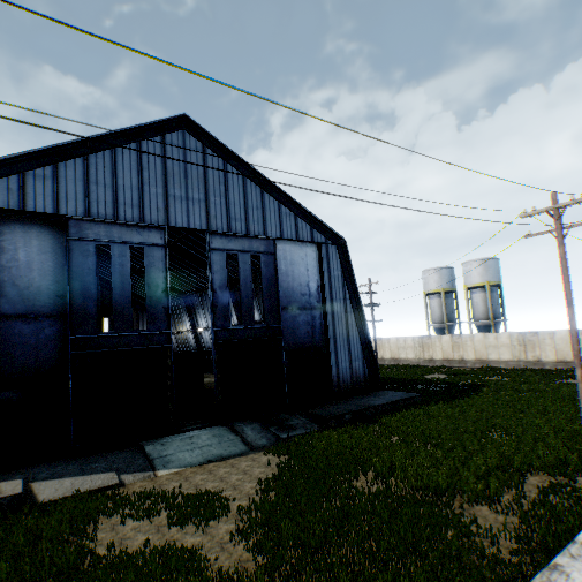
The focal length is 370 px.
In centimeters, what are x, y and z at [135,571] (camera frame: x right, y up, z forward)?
(-346, -621, 772)

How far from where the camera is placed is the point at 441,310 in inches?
2027

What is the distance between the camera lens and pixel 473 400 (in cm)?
2311

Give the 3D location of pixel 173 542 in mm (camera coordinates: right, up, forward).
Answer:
(-3096, -6583, 9227)

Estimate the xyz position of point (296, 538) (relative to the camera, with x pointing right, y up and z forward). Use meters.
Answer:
(0.12, -6.06, 8.82)

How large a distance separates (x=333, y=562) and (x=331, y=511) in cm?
207

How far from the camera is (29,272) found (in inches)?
608

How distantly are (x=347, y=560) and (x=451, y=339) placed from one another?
39519 millimetres

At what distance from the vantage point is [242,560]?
27.5 feet

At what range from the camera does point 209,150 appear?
21.3 meters

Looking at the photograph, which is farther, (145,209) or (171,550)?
(145,209)

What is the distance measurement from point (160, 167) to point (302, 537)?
18.0 meters

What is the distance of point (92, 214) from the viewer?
55.6ft

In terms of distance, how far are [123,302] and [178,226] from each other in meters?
5.05

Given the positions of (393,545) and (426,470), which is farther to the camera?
(426,470)

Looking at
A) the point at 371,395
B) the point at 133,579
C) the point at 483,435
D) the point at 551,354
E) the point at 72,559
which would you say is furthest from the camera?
the point at 551,354

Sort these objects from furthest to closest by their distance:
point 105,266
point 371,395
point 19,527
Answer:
point 105,266, point 371,395, point 19,527

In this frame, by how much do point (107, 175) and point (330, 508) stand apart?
1713 cm

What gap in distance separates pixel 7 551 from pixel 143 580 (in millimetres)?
4324

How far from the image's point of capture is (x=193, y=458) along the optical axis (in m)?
15.4

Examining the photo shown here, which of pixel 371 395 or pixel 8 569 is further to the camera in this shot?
pixel 371 395

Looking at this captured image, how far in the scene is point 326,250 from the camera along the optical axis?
26.0 metres

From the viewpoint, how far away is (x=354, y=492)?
38.7 feet
